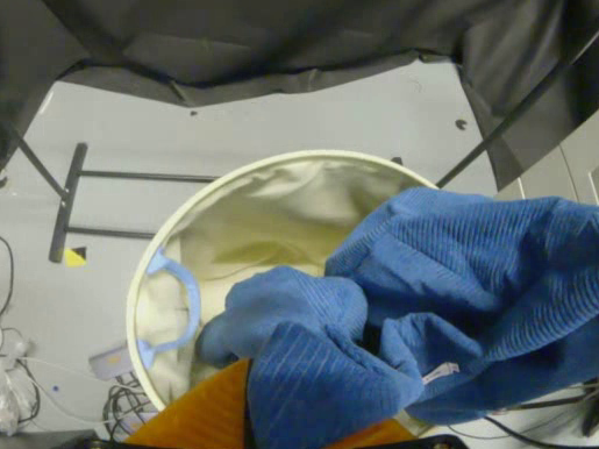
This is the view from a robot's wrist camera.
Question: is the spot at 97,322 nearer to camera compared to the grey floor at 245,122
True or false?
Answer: true

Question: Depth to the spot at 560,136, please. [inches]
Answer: about 39.2 inches

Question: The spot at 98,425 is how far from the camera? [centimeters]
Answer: about 56.2 centimeters

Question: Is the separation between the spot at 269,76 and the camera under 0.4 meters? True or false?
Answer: false

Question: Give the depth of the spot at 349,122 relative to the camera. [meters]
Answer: about 0.930 meters

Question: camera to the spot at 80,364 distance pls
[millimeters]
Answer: about 611 millimeters

